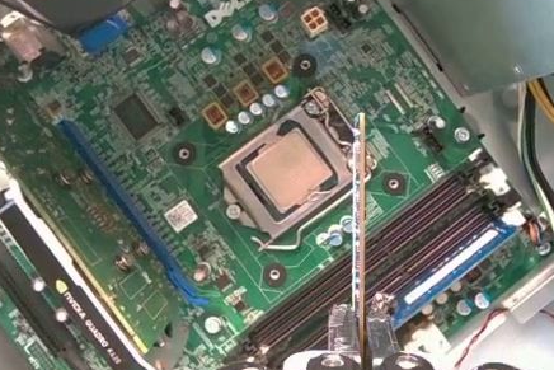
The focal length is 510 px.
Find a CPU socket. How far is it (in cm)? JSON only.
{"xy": [286, 177], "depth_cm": 24.8}
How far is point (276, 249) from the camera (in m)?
0.252
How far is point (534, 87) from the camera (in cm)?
24.6
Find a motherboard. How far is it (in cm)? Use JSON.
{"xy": [140, 177], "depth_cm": 24.9}
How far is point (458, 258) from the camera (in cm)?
23.9
